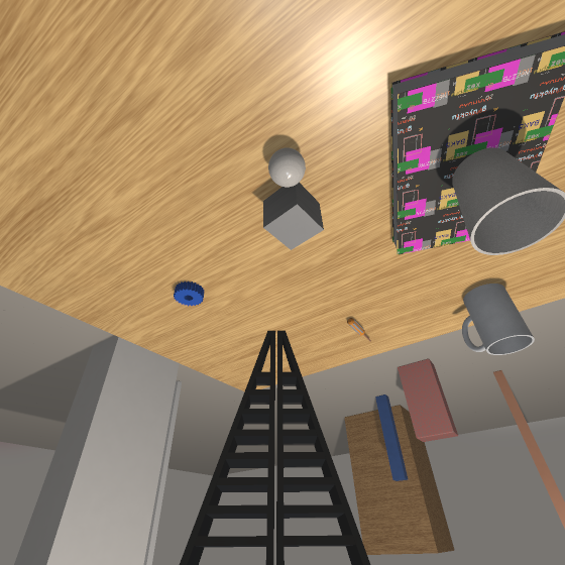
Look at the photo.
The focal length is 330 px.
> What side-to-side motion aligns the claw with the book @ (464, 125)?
Something like 18.0 centimeters right.
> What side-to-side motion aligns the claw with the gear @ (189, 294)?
Something like 14.6 centimeters left.
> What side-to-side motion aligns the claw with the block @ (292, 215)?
Something like 1.4 centimeters right.
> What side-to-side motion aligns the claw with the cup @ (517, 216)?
Something like 24.7 centimeters right.
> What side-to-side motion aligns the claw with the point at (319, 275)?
Something like 6.3 centimeters right.
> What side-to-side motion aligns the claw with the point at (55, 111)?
Something like 21.6 centimeters left.
